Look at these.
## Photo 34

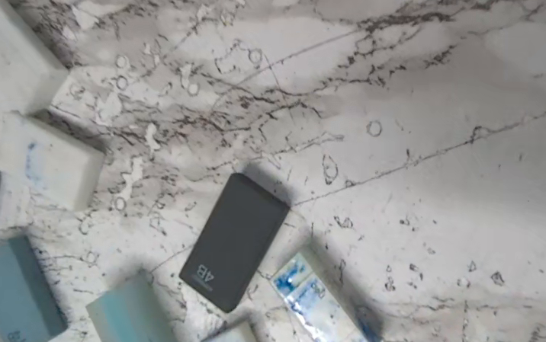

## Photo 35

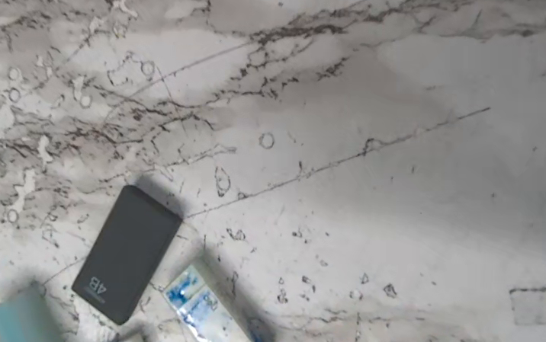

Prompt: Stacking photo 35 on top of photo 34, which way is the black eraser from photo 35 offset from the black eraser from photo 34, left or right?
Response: left

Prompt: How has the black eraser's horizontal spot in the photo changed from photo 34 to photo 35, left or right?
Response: left

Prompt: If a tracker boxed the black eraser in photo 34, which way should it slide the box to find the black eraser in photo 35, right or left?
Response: left

